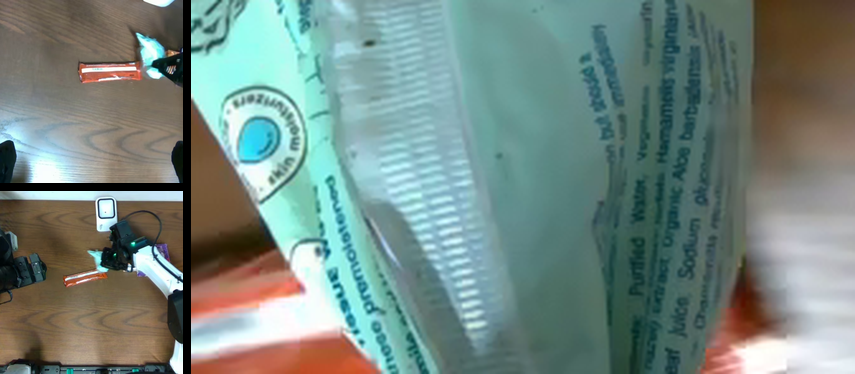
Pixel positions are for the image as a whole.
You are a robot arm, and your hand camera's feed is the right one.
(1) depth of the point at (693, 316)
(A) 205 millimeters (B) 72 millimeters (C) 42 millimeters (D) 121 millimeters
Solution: (B) 72 millimeters
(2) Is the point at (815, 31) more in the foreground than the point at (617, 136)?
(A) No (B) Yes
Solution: (A) No
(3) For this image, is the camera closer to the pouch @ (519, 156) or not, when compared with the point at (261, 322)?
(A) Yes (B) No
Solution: (A) Yes
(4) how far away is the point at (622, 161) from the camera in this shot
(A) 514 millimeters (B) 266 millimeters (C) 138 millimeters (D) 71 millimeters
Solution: (D) 71 millimeters
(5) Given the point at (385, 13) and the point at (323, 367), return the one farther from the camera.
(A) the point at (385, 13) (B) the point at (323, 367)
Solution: (B) the point at (323, 367)
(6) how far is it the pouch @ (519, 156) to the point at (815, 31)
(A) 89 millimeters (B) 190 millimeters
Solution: (A) 89 millimeters
